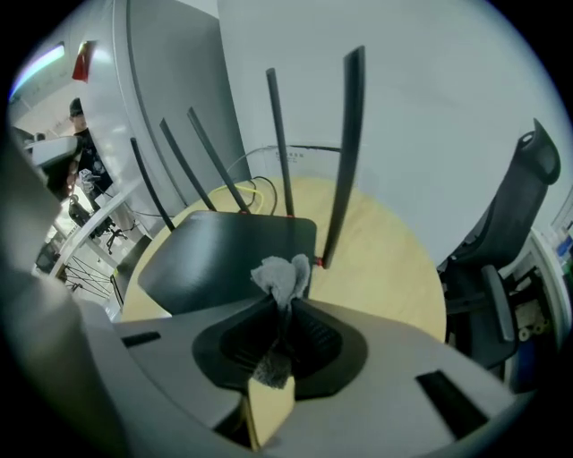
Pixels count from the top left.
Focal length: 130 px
**Taking the point at (339,198) as the reference, how far behind it is the point at (369,185) in depth?**
27.4cm

**Camera distance of the point at (252,103)?**
34.0cm

**Find the distance between the point at (188,287) and the point at (198,212).**
15.7cm

**In this image, which is closer: the point at (188,287) or the point at (169,179)?**
the point at (188,287)

**Of the point at (198,212) and the point at (321,116), which one is farther from the camera?**
the point at (321,116)

